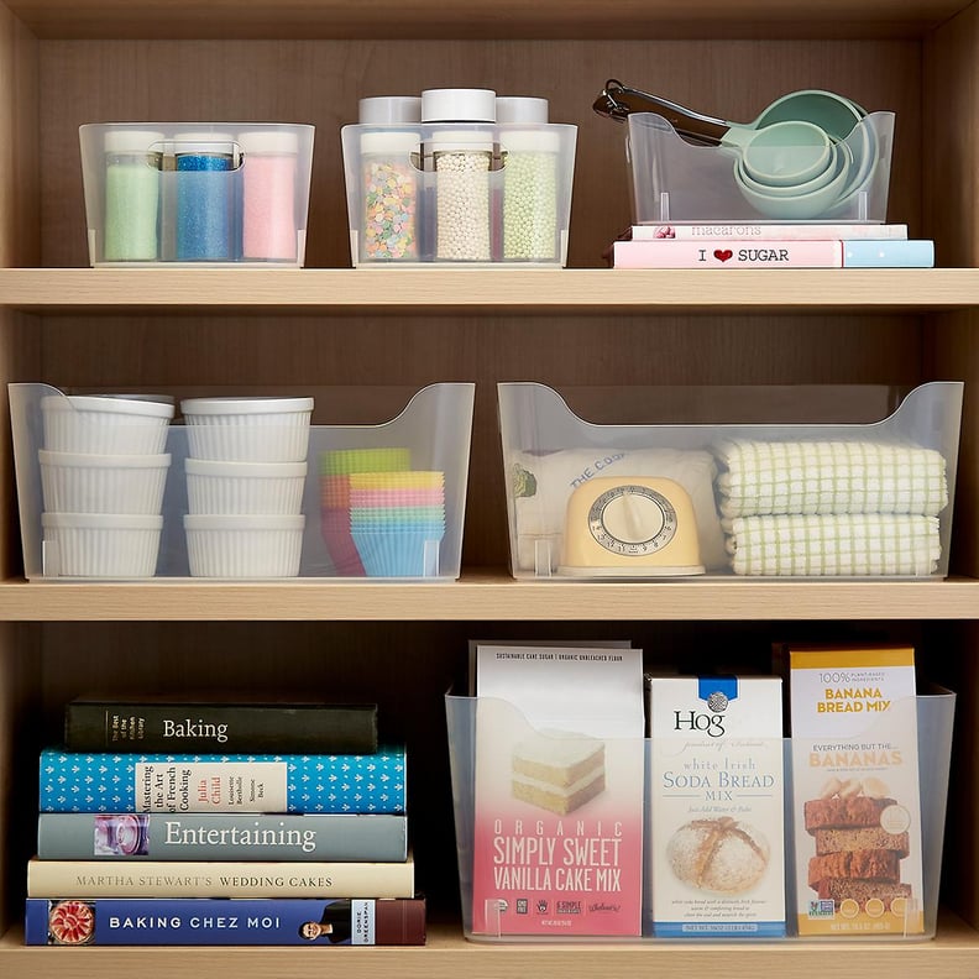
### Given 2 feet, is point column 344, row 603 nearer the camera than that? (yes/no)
no

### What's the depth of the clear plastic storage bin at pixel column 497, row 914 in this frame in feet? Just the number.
4.6

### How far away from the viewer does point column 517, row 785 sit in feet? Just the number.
4.6

